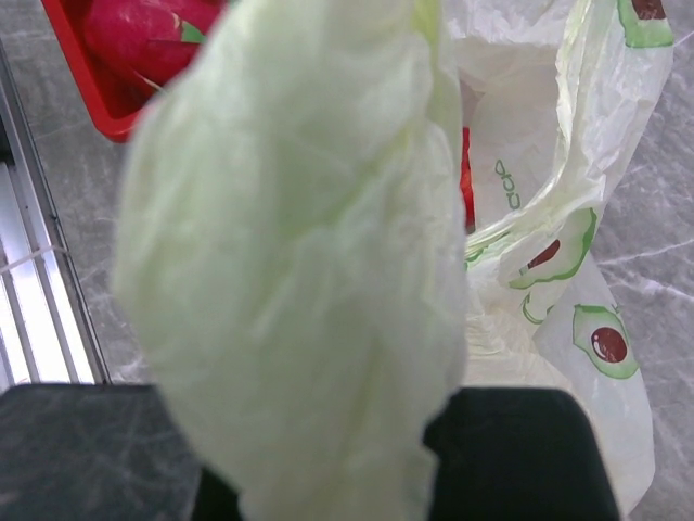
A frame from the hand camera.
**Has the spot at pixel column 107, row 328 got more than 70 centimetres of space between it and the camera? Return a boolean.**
false

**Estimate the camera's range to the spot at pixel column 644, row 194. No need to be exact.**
Depth: 37 centimetres.

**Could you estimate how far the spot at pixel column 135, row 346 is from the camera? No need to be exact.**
Approximately 35 centimetres.

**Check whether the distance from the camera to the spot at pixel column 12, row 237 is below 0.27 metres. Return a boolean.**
false

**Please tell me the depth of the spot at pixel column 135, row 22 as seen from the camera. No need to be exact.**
The spot at pixel column 135, row 22 sits about 32 centimetres away.

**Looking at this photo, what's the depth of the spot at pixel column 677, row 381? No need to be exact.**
33 centimetres or so.

